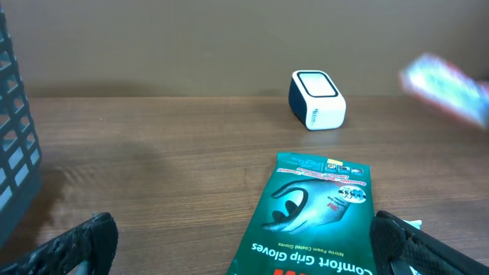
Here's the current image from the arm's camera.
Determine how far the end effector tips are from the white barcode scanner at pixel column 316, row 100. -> about 42 cm
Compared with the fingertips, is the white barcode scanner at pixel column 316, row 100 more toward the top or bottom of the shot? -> top
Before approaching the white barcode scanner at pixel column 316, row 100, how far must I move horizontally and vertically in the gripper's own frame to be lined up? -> right: 14 cm and down: 7 cm
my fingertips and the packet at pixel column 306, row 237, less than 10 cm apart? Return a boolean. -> false
